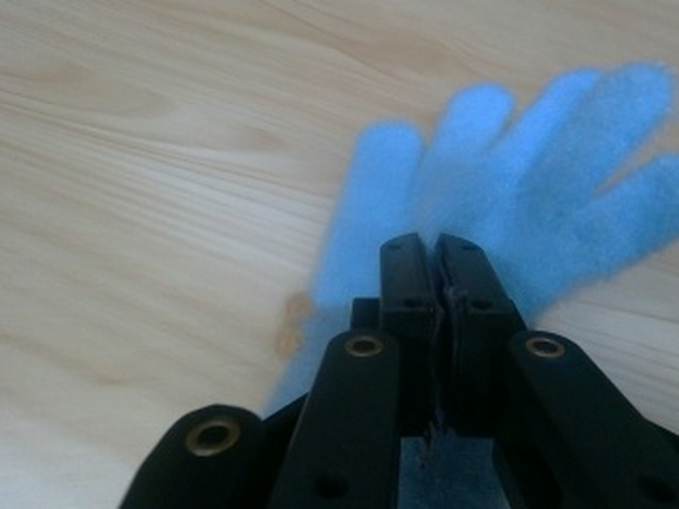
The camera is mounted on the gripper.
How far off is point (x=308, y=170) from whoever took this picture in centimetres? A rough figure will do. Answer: 16 centimeters
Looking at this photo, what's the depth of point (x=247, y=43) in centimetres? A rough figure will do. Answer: 19 centimeters
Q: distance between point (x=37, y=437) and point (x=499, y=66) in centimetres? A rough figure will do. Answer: 20 centimeters
